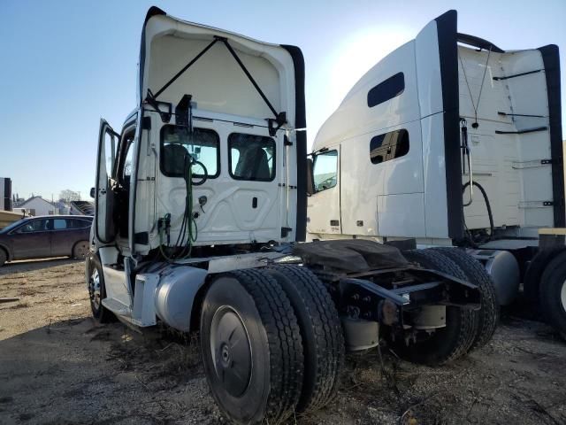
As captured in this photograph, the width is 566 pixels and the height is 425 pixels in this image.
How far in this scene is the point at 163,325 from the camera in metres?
4.39

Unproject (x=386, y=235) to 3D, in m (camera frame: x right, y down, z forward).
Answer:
(1.56, 0.35, 6.04)

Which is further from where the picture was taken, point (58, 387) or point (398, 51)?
point (398, 51)

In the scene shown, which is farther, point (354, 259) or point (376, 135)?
point (376, 135)

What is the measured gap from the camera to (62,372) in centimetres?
391

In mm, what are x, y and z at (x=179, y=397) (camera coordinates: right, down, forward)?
(-847, 1502, 3260)

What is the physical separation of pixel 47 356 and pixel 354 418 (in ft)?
11.3

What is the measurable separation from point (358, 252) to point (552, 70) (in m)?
4.90

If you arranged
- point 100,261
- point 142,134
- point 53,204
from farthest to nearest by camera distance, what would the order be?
point 53,204 → point 100,261 → point 142,134

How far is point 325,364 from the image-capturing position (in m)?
2.46

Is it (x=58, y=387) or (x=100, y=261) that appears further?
(x=100, y=261)

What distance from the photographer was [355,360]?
377 centimetres

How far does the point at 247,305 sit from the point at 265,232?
2.50 meters

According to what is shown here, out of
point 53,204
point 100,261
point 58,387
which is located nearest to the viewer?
point 58,387

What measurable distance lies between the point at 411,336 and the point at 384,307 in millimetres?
674

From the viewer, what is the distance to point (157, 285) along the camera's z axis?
393 cm

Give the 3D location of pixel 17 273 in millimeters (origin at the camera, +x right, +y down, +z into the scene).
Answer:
(-7368, 1680, 11094)

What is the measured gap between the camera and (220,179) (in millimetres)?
4688

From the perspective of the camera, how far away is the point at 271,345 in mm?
2389

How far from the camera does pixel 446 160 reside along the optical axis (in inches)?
198

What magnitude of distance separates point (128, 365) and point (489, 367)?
3.47 metres

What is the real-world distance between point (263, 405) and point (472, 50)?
18.7ft

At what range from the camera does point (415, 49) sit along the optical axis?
18.0 ft
